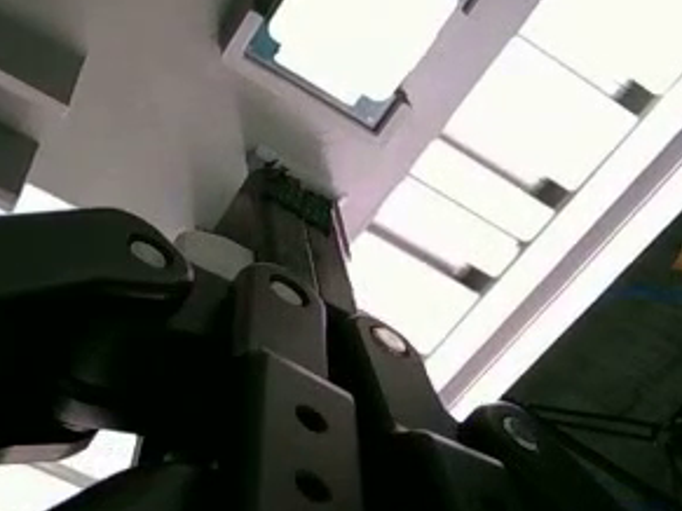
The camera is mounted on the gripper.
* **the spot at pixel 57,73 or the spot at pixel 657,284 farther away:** the spot at pixel 657,284
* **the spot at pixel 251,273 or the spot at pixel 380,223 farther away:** the spot at pixel 380,223
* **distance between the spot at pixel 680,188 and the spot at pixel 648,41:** 55 millimeters
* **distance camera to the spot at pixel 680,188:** 334 millimeters
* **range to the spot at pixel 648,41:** 307 millimeters
